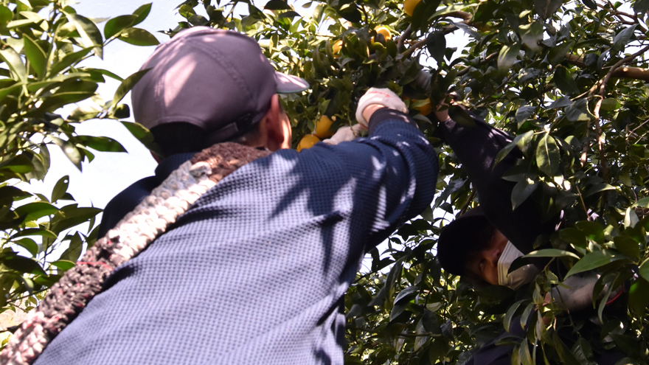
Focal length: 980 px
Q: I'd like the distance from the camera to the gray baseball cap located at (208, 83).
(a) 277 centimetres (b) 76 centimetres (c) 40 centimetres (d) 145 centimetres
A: d
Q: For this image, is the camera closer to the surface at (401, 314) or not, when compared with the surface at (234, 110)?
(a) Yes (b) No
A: b
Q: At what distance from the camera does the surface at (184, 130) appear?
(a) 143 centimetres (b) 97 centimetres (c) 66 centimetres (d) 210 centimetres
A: a
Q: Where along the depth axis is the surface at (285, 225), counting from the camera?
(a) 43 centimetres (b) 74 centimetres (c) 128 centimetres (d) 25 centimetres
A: c
